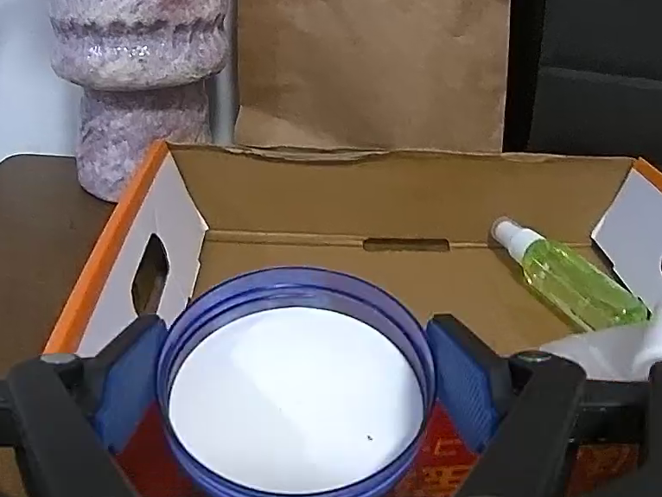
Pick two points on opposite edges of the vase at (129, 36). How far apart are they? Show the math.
Actual size ≈ 12.5 cm
Endpoints: (55, 38), (228, 35)
Apparent size = √((228 - 55)² + (38 - 35)²) = 173 px
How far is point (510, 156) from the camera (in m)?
0.408
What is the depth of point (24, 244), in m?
0.411
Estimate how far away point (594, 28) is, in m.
0.394
